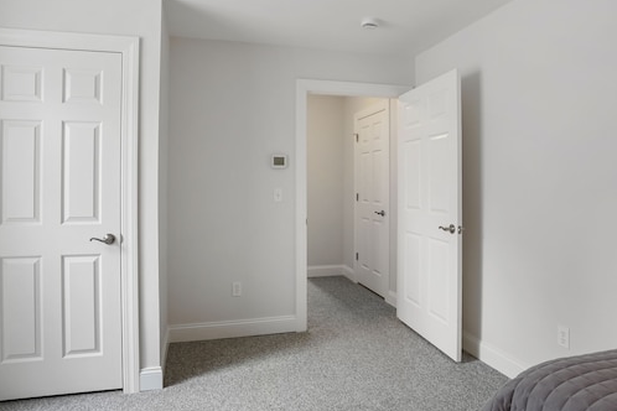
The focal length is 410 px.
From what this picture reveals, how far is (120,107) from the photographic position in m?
2.33

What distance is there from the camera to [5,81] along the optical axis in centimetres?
220

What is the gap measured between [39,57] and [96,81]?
0.31 meters

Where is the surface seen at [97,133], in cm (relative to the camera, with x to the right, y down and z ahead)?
(-120, -41, 231)

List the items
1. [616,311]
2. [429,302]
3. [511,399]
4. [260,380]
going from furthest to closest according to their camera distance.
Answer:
[429,302], [260,380], [616,311], [511,399]

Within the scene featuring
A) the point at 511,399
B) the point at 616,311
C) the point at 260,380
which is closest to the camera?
the point at 511,399

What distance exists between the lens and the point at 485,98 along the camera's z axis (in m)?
2.83

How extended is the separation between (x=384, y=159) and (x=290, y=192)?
1.43 metres

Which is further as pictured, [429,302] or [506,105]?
[429,302]

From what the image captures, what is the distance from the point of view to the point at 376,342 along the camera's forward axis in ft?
10.5

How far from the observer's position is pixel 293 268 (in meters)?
3.43

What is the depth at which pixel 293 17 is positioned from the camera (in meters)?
2.77

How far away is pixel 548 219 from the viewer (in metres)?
2.36

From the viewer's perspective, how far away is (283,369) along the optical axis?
107 inches

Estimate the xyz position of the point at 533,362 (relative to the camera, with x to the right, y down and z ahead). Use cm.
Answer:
(131, 91, 247)

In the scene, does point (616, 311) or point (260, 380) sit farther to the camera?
point (260, 380)

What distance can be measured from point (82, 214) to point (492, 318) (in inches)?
104

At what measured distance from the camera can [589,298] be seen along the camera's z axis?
2.14 metres

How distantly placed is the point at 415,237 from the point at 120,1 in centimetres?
260

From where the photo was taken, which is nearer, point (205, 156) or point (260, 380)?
point (260, 380)

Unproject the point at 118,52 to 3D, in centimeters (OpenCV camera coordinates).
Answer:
(-109, -87, 232)

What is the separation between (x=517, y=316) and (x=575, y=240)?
25.3 inches

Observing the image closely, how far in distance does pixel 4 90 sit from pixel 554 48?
3.01 m
